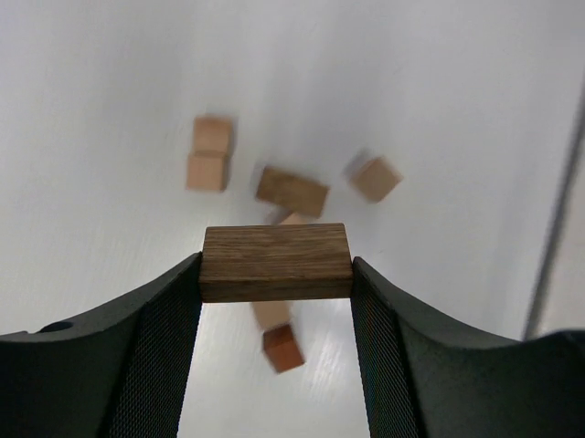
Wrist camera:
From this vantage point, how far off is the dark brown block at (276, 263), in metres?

Roughly 0.141 m.

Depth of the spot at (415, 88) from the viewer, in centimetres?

It's about 34.4 cm away.

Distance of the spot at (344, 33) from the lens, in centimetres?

About 33.6 cm from the camera.

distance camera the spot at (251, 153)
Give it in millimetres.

I'd estimate 332 mm.

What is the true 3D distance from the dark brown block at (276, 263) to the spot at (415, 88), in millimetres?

The distance is about 279 mm.

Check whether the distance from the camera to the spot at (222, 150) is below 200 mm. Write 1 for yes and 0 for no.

0

